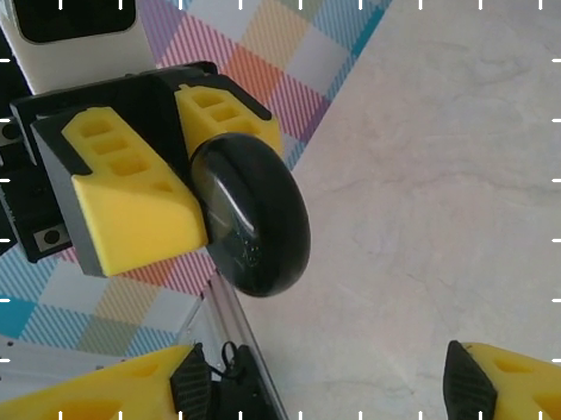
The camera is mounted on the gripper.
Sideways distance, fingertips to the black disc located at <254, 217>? I'd say 0.7 inches to the left.
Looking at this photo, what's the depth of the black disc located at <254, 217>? Around 4.6 inches.
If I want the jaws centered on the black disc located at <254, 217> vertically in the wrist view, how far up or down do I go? Shift 0.6 inches up to line up.
